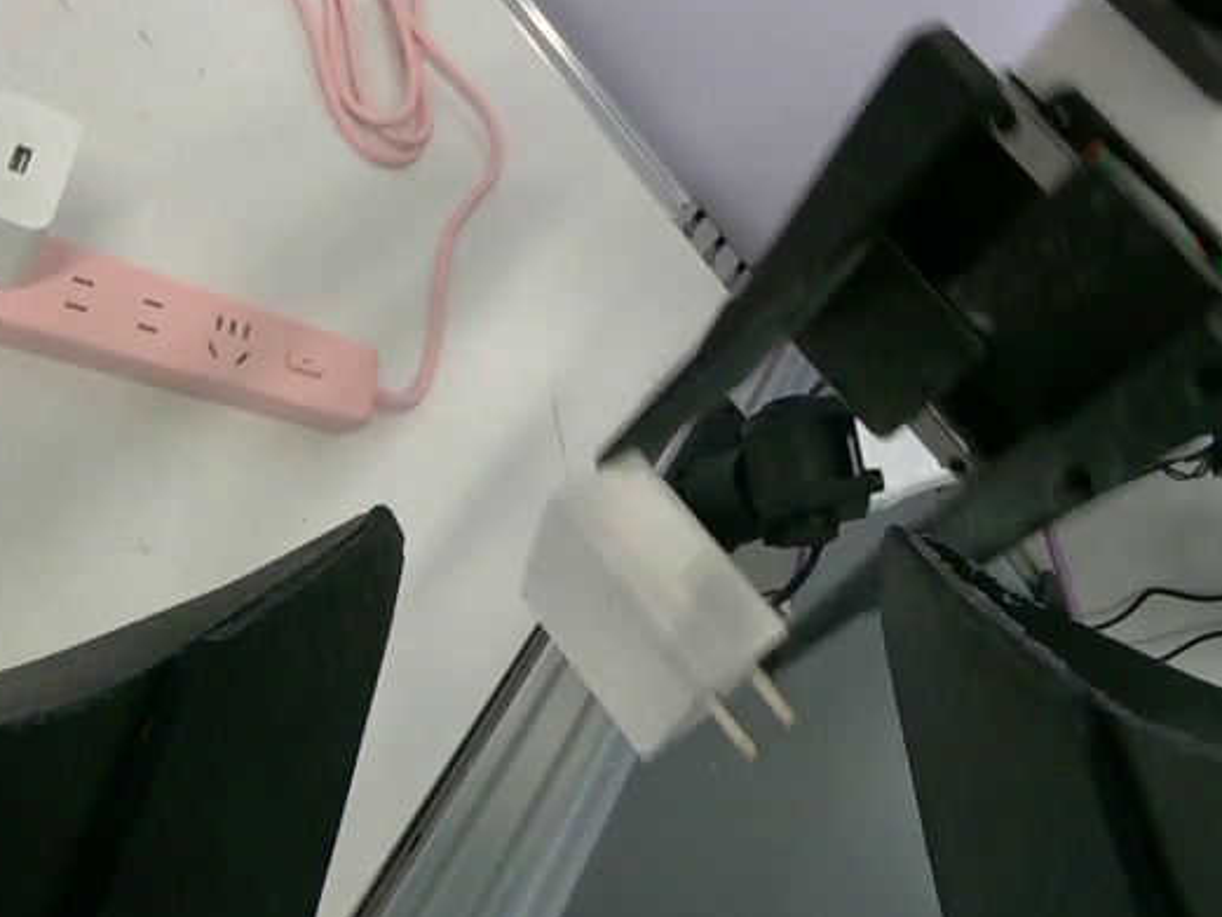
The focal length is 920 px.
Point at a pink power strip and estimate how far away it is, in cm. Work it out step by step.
Position in the image: (92, 308)
Opposite edges: (128, 376), (160, 276)
Apparent size = √((160 - 128)² + (376 - 276)²) = 105 px
Actual size ≈ 4.8 cm
Depth = focal length · actual size / apparent size = 920 · 4.8 / 105 = 42.1 cm
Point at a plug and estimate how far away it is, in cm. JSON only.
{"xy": [12, 172], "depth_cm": 33.6}
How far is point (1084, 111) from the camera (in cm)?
19.5
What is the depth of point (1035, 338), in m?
0.212
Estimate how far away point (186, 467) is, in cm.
42.7
